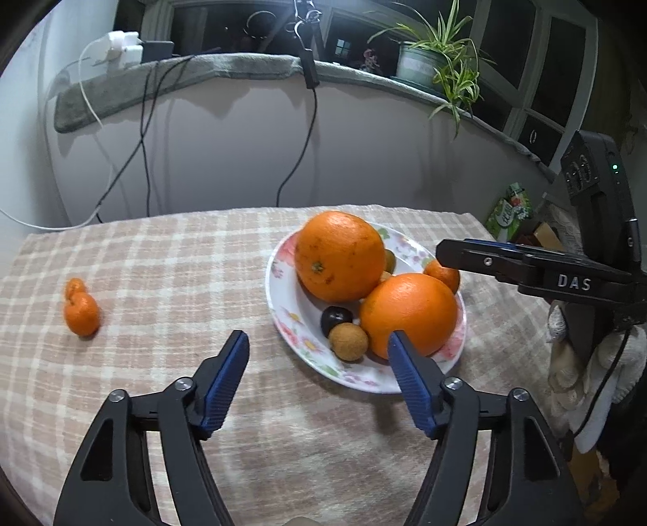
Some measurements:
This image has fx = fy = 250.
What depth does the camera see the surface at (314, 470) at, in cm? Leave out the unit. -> 11.8
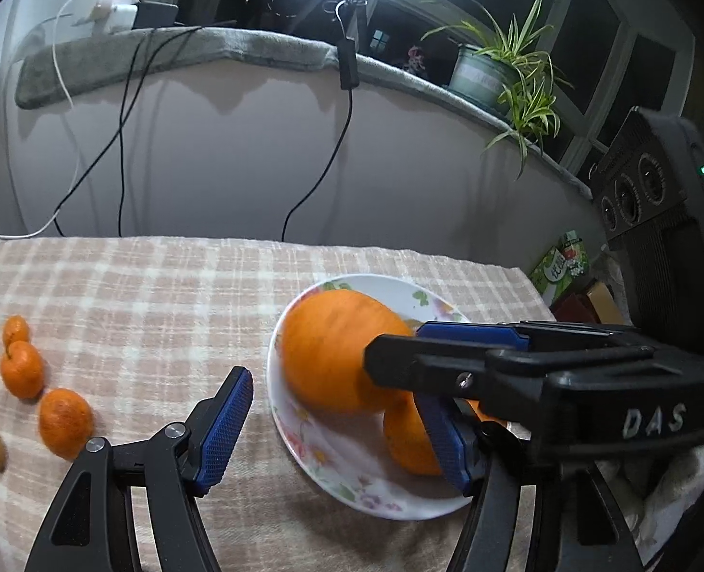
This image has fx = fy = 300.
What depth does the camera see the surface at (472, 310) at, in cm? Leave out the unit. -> 31.0
